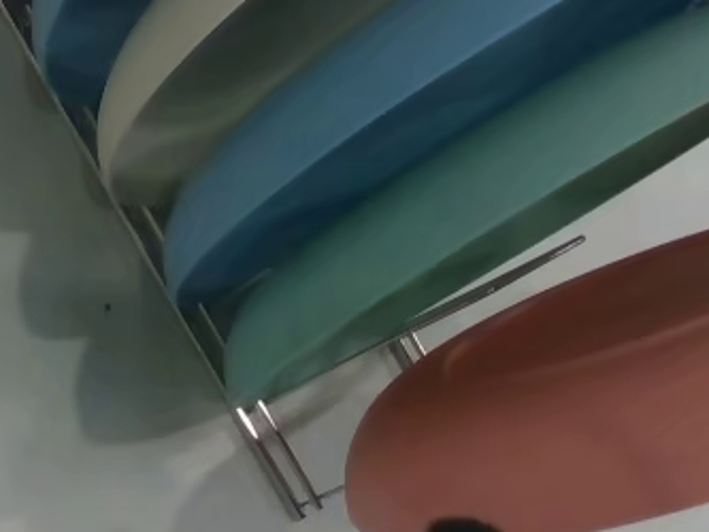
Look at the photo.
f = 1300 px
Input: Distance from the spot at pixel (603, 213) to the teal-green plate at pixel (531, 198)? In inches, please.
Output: approximately 13.5 inches
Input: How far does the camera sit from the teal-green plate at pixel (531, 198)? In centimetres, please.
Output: approximately 29.0 centimetres
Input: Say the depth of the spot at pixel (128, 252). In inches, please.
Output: approximately 16.6 inches
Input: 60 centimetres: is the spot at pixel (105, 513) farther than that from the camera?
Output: no
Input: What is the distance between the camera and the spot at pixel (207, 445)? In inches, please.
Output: approximately 16.4 inches
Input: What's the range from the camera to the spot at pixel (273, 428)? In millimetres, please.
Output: approximately 428 millimetres
